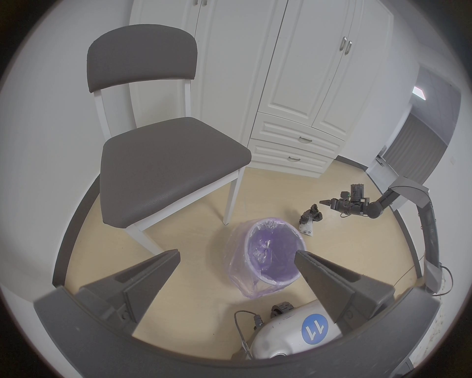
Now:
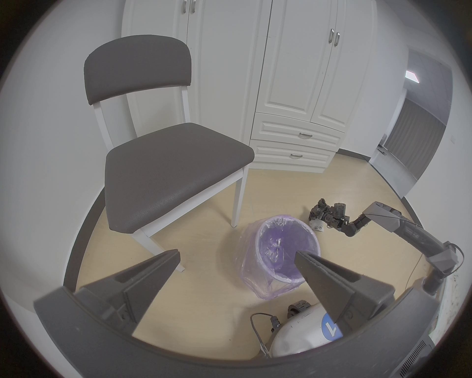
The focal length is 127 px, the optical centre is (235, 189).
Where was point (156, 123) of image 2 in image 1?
[157, 113]
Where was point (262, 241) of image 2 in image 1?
[252, 242]
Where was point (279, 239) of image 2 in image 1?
[268, 241]
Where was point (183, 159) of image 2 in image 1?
[180, 156]
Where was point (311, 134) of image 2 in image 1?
[311, 139]
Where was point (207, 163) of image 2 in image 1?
[203, 163]
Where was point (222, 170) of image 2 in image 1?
[218, 171]
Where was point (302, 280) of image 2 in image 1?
[287, 282]
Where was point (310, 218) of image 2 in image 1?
[301, 222]
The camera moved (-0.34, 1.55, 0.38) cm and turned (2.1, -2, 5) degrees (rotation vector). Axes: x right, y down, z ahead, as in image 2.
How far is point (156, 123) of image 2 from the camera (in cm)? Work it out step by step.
Match in image 1: (157, 113)
Lens distortion: too large to triangulate
Depth ≈ 67.0 cm
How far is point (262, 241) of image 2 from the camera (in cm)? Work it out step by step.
Match in image 1: (252, 242)
Lens distortion: small
Without the rotation = (252, 242) rotated by (-2.1, 2, -5) degrees = (262, 246)
Disparity in y = 246 - 241 = 5 px, too small to triangulate
Depth ≈ 39.7 cm
